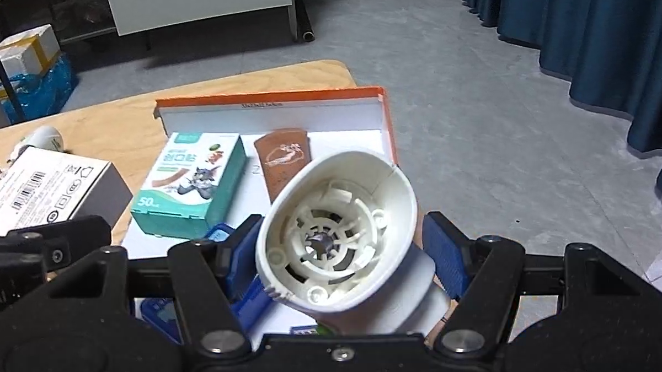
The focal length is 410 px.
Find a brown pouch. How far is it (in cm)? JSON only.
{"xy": [283, 151], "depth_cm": 34.3}
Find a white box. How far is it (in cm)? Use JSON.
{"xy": [47, 186], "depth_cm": 15.4}
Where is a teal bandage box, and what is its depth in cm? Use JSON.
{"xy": [185, 195], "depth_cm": 29.3}
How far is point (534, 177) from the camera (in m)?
0.845
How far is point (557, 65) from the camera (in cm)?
115.0
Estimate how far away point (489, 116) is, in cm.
103.8
